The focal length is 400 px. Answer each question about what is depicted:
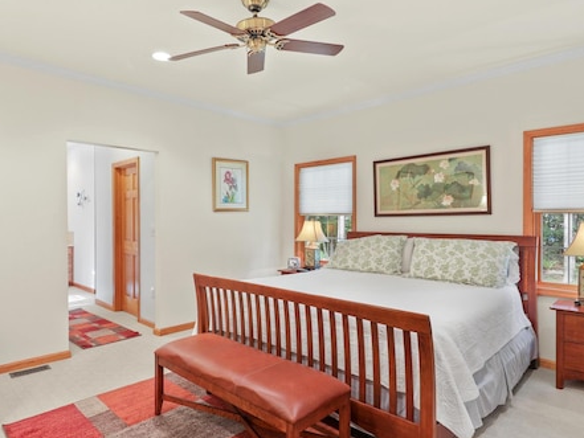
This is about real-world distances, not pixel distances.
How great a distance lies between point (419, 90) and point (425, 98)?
0.11 m

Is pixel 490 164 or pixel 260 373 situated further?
pixel 490 164

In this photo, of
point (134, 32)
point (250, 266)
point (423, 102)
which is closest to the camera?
point (134, 32)

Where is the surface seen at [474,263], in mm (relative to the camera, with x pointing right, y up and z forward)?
(1509, -371, 3378)

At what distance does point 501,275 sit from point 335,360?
5.80ft

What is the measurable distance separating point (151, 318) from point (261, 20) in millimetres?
3687

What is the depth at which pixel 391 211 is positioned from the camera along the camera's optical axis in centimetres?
453

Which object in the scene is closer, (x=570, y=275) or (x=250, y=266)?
(x=570, y=275)

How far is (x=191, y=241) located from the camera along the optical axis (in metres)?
4.67

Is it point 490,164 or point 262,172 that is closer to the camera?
point 490,164

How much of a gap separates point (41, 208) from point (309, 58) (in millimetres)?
2725

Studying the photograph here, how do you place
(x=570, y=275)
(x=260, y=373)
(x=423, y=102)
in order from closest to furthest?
(x=260, y=373) → (x=570, y=275) → (x=423, y=102)

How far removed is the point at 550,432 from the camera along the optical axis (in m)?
2.49

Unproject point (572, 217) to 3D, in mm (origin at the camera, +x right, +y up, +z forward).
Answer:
(2384, 13, 3502)

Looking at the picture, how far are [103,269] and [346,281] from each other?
12.8 feet

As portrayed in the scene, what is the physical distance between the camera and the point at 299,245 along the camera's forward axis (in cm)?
558

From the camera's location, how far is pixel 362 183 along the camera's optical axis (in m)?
4.83

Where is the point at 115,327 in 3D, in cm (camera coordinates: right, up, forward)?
(-211, -129, 468)

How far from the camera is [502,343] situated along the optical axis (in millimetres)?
2760

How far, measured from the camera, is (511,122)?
3.71 meters

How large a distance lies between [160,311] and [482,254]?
328 cm

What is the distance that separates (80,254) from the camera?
6.92m

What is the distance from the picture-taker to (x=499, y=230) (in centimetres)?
379
